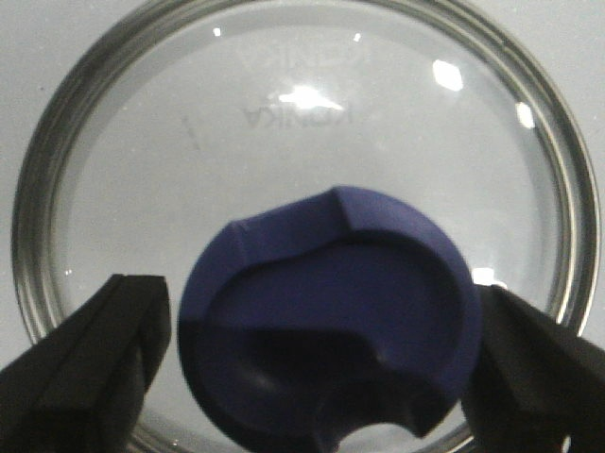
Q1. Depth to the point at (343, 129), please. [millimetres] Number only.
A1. 147

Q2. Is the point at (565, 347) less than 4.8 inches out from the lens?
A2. yes

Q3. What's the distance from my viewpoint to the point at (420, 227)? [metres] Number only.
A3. 0.092

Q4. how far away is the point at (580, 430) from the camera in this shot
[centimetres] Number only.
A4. 7.2

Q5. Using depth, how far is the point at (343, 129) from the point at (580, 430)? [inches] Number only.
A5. 4.0

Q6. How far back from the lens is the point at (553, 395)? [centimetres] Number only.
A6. 7.6

